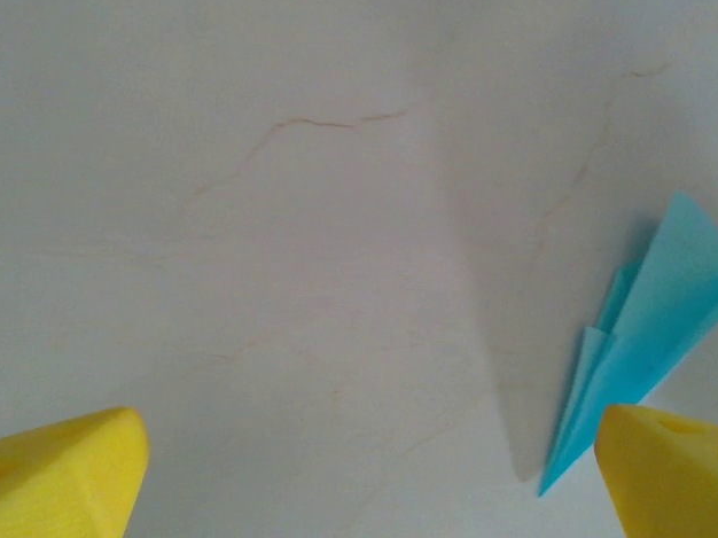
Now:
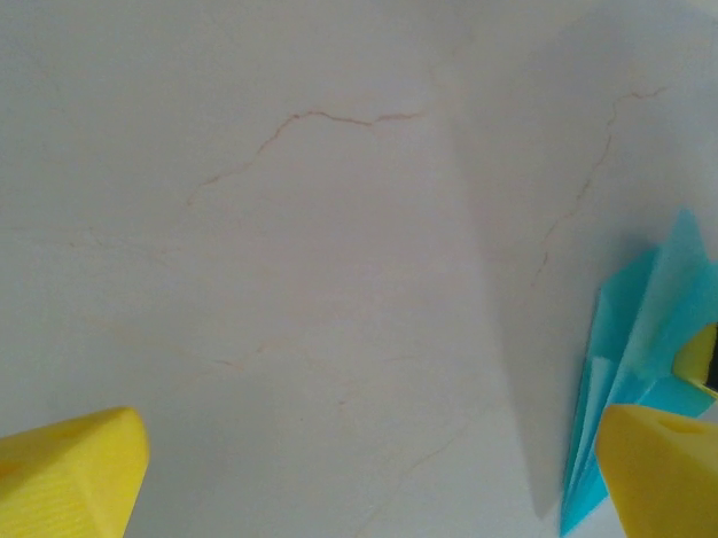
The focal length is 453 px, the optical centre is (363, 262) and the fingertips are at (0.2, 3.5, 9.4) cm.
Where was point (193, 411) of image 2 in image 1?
[191, 404]
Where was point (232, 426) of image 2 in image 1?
[228, 417]
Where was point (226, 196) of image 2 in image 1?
[216, 203]
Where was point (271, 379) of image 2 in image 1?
[264, 371]
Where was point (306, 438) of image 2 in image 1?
[300, 427]
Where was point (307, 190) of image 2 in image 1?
[294, 194]
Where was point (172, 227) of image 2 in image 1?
[166, 235]
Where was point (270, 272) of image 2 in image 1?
[260, 272]
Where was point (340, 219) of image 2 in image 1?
[325, 219]
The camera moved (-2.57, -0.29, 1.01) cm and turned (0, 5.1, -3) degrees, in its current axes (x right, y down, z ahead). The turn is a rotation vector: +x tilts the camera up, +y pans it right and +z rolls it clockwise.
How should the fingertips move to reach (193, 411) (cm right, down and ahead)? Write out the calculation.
Match in image 1: (191, 404)
Lens distortion: small
Without the rotation = (191, 404) rotated by (0, -5.1, 3) degrees = (136, 399)
Shift in x = 136 − 193 = -57 px
Pixels from centre = 136 − 363 = -227 px
Depth = (focal length × move right − pixels from centre × move ahead) ÷ shift = (453 × (-2.57) − (-227) × 1.01) ÷ (-57) = (-1164.21 − (-229.27)) ÷ (-57) = -934.94 ÷ (-57) = 16.4 cm
Right of the camera = (x − centre x) × depth ÷ focal length = (193 − 363) × 16.4 ÷ 453 = -6.2 cm
Down from the camera = (y − centre y) × depth ÷ focal length = (411 − 262) × 16.4 ÷ 453 = 5.4 cm
From the fingertips = (right, down, depth) − fingertips = (-6.2, 5.4, 16.4) − (0.2, 3.5, 9.4) = (-6.4, 1.9, 7.0) cm
Between the fingers? no
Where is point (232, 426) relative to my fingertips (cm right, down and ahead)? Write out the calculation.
Match in image 1: (228, 417)
Lens distortion: small
Without the rotation = (228, 417) rotated by (0, -5.1, 3) degrees = (174, 413)
Shift in x = 174 − 232 = -58 px
Pixels from centre = 174 − 363 = -189 px
Depth = (focal length × move right − pixels from centre × move ahead) ÷ shift = (453 × (-2.57) − (-189) × 1.01) ÷ (-58) = (-1164.21 − (-190.89)) ÷ (-58) = -973.32 ÷ (-58) = 16.8 cm
Right of the camera = (x − centre x) × depth ÷ focal length = (232 − 363) × 16.8 ÷ 453 = -4.9 cm
Down from the camera = (y − centre y) × depth ÷ focal length = (426 − 262) × 16.8 ÷ 453 = 6.1 cm
From the fingertips = (right, down, depth) − fingertips = (-4.9, 6.1, 16.8) − (0.2, 3.5, 9.4) = (-5.1, 2.6, 7.4) cm
Between the fingers? no
